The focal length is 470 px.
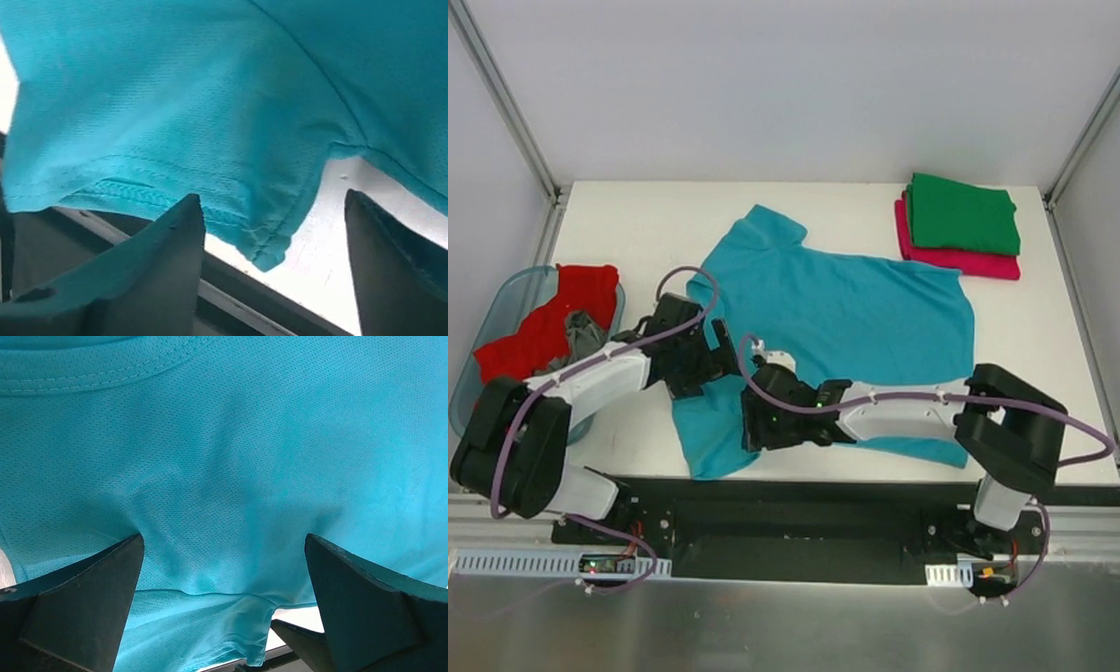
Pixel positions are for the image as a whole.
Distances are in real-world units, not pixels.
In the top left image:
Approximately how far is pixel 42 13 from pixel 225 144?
0.292 feet

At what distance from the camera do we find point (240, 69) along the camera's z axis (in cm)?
15.2

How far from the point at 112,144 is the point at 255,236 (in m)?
0.07

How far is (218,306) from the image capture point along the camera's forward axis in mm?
216

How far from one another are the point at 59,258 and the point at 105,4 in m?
0.14

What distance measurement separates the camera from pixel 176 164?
0.18 metres

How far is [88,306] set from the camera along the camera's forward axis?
0.218ft

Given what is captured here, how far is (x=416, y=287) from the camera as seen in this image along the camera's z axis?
2.79 inches

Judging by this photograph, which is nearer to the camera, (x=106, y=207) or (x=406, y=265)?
(x=406, y=265)

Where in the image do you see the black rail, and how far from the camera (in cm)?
(278, 330), 20.4 cm

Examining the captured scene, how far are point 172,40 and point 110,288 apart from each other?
0.333 ft

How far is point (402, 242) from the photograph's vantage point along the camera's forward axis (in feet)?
0.31

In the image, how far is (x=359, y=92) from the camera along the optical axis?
0.14 meters

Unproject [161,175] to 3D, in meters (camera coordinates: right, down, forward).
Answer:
(-0.024, 0.003, 0.185)

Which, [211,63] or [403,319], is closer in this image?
[403,319]

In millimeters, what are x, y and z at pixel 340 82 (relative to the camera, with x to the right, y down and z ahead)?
(36, -26, 137)

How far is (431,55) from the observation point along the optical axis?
0.396ft

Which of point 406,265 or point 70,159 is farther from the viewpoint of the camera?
point 70,159
